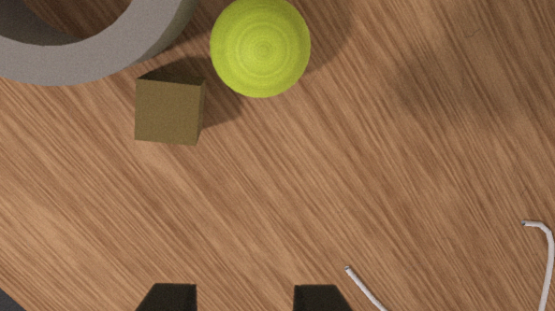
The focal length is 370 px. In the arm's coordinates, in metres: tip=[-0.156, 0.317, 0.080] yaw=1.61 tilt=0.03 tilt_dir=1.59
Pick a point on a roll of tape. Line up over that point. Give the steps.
Roll of tape: pixel (25, 37)
Where the gripper would land: (241, 150)
Offset right in the picture ~ -0.082 m
Offset up in the picture ~ 0.057 m
Picture right, in the arm's axes = (cos(yaw), sin(yaw)) = (cos(1.61), sin(1.61)) = (-0.039, 0.999)
Picture up, in the arm's axes = (-sin(yaw), cos(yaw)) = (-0.999, -0.039)
Move = offset right * picture right + offset up * picture up = -0.082 * (-0.039, 0.999) + 0.057 * (-0.999, -0.039) = (-0.054, -0.084) m
Target = tip + move = (-0.156, 0.317) + (-0.054, -0.084) = (-0.210, 0.233) m
Length of the move = sqrt((-0.054)**2 + (-0.084)**2) = 0.100 m
Already lined up (within 0.02 m)? 0.100 >= 0.02, so no
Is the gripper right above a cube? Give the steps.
Cube: pixel (168, 107)
Where the gripper would land: (241, 150)
Offset right in the picture ~ -0.032 m
Offset up in the picture ~ 0.029 m
Picture right, in the arm's axes = (cos(yaw), sin(yaw)) = (cos(1.61), sin(1.61)) = (-0.039, 0.999)
Picture up, in the arm's axes = (-sin(yaw), cos(yaw)) = (-0.999, -0.039)
Move = offset right * picture right + offset up * picture up = -0.032 * (-0.039, 0.999) + 0.029 * (-0.999, -0.039) = (-0.028, -0.033) m
Target = tip + move = (-0.156, 0.317) + (-0.028, -0.033) = (-0.184, 0.284) m
Length of the move = sqrt((-0.028)**2 + (-0.033)**2) = 0.043 m
Lined up (within 0.02 m)? 0.043 >= 0.02, so no
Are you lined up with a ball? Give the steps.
Ball: pixel (260, 46)
Where the gripper would land: (241, 150)
Offset right in the picture ~ 0.006 m
Offset up in the picture ~ 0.057 m
Picture right, in the arm's axes = (cos(yaw), sin(yaw)) = (cos(1.61), sin(1.61)) = (-0.039, 0.999)
Picture up, in the arm's axes = (-sin(yaw), cos(yaw)) = (-0.999, -0.039)
Move = offset right * picture right + offset up * picture up = 0.006 * (-0.039, 0.999) + 0.057 * (-0.999, -0.039) = (-0.057, 0.004) m
Target = tip + move = (-0.156, 0.317) + (-0.057, 0.004) = (-0.213, 0.321) m
Length of the move = sqrt((-0.057)**2 + 0.004**2) = 0.057 m
Lined up (within 0.02 m)? 0.057 >= 0.02, so no
